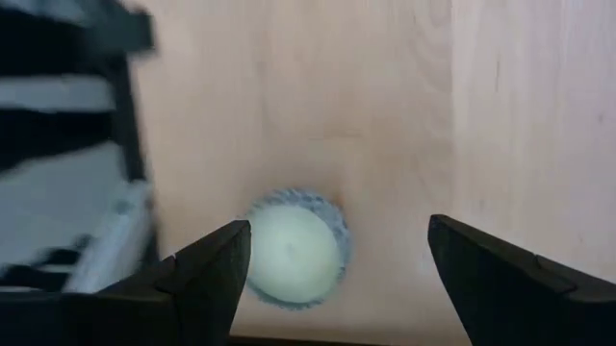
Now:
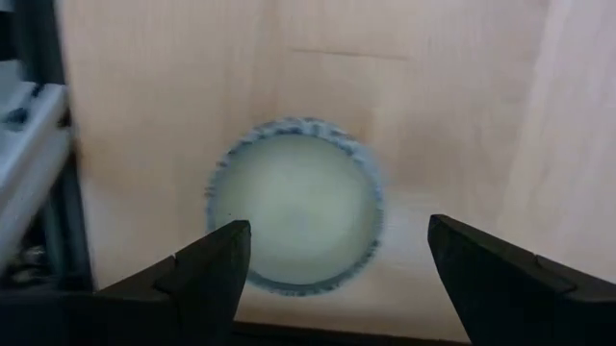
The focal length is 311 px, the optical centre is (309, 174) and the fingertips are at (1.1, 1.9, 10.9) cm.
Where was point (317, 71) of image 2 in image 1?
[299, 153]
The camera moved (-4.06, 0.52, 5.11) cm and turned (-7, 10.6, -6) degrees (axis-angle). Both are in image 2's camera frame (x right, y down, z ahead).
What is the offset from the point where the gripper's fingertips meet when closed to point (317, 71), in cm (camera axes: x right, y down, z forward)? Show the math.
In image 1: (299, 153)
Lens distortion: small
Without the rotation = (299, 153) rotated by (7, -10.6, 6) degrees = (244, 109)
Shift in x = 244 - 317 = -73 px
Pixels from centre = 244 - 309 = -65 px
Depth = (focal length × move right - pixels from centre × move ahead) / shift = (311 × (-4.06) - (-65) × 5.11) / (-73) = (-1262.66 - (-332.15)) / (-73) = -930.51 / (-73) = 12.7 cm
Right of the camera = (x - centre x) × depth / focal length = (317 - 309) × 12.7 / 311 = 0.3 cm
Down from the camera = (y - centre y) × depth / focal length = (71 - 174) × 12.7 / 311 = -4.2 cm
Offset = (right, down, depth) - fingertips = (0.3, -4.2, 12.7) - (1.1, 1.9, 10.9) = (-0.8, -6.1, 1.8) cm
Is that point where the fingertips would close? no
